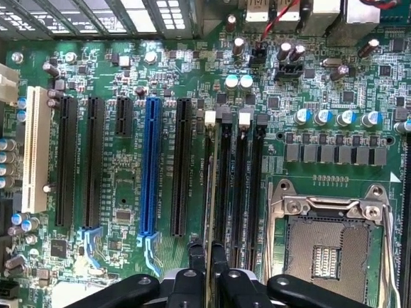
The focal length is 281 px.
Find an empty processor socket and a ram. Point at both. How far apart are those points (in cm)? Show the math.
Empty processor socket: pixel (327, 248), depth: about 17.5 cm
Ram: pixel (208, 192), depth: about 18.3 cm
Offset in the image plane: about 8.2 cm
Depth offset = 18.3 - 17.5 = 0.8 cm
Straight-line distance = sqrt(offset in the image plane^2 + depth offset^2) = sqrt(8.2^2 + 0.8^2) = 8.2 cm
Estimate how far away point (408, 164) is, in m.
0.170
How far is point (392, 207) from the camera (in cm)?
17.2
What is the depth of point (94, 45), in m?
0.196
